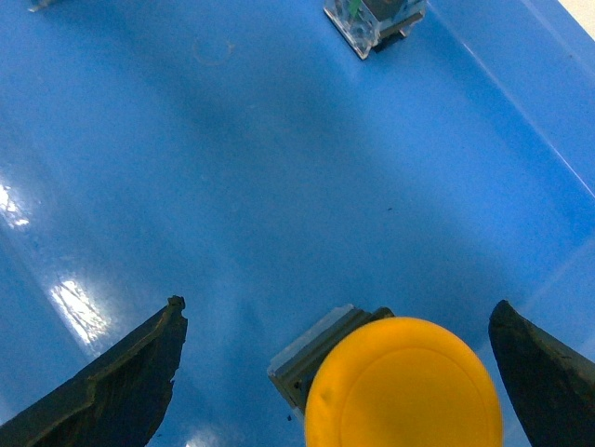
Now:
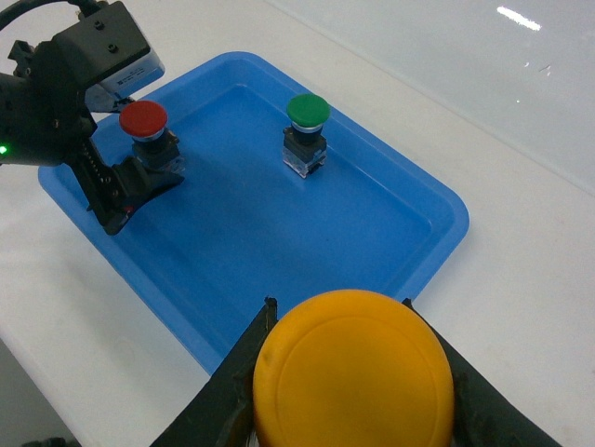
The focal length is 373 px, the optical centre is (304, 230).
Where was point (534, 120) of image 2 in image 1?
out of view
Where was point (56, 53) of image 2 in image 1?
moved
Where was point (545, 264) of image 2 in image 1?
out of view
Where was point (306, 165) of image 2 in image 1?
[378, 26]
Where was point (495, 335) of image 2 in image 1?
out of view
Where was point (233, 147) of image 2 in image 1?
out of view
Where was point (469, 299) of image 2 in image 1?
out of view
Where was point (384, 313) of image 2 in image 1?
moved
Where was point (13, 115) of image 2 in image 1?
moved
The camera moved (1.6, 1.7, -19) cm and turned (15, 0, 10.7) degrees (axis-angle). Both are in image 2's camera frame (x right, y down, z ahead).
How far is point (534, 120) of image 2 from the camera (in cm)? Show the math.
In image 1: out of view, so can't triangulate
Estimated depth ≈ 41.8 cm
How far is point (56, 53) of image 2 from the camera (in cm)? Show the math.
In image 1: it moved, so can't triangulate
Estimated depth ≈ 21.9 cm
